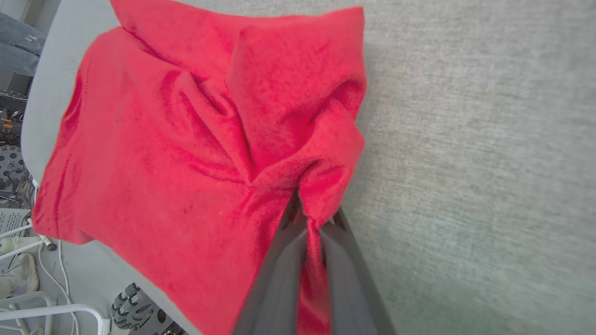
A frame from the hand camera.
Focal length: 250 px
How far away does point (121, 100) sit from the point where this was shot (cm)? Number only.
17.0
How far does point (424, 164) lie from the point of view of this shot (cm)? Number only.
9.6
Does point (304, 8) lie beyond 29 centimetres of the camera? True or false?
False.
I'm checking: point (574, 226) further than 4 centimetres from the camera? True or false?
True.
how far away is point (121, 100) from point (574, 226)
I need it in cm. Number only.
23.8
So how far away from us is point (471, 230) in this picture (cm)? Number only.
8.8
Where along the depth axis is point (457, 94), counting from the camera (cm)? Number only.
9.3
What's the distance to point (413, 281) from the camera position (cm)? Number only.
9.6
